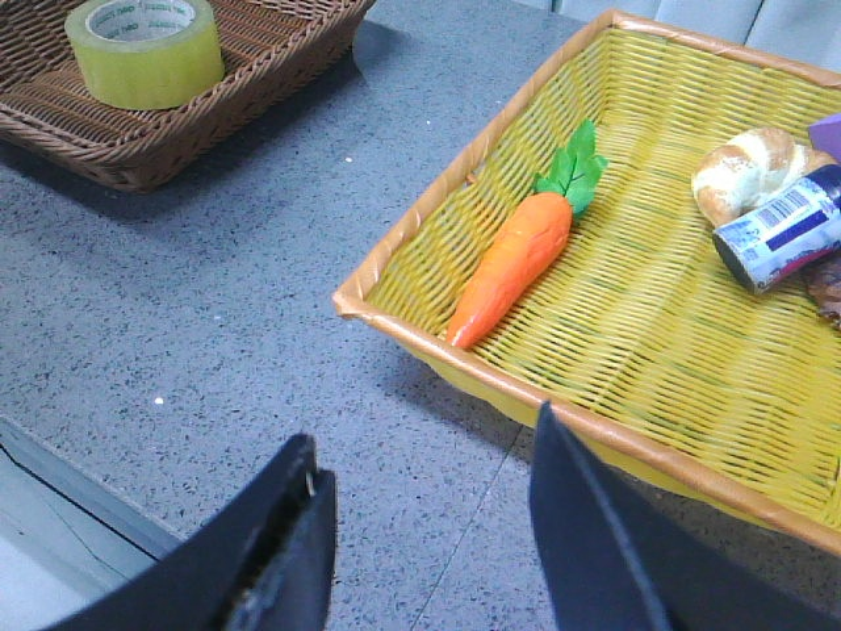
Which direction, right or left, do you sweep the orange toy carrot to get it farther from the gripper, as the camera sees it?
A: right
B: left
A: right
Suppose the small bottle at x=793, y=230 was accidentally set down in the orange toy carrot's spot. To return it, should it go left or right in this view?
A: right
B: left
A: right
